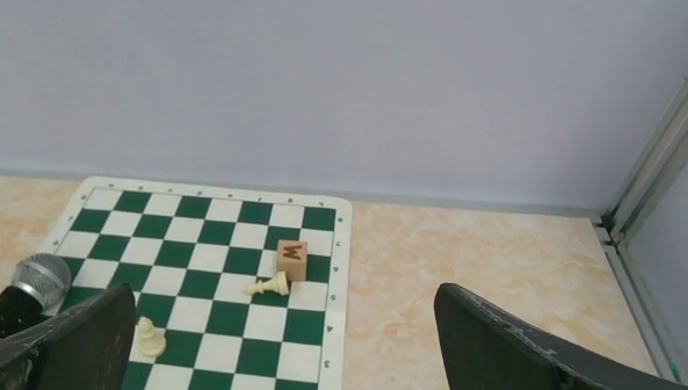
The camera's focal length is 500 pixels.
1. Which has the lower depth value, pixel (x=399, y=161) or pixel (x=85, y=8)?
pixel (x=85, y=8)
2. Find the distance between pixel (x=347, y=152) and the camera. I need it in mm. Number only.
605
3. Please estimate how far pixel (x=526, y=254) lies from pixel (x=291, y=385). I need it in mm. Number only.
302
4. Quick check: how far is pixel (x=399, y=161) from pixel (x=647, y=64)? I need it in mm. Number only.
264
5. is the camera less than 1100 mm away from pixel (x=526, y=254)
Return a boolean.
true
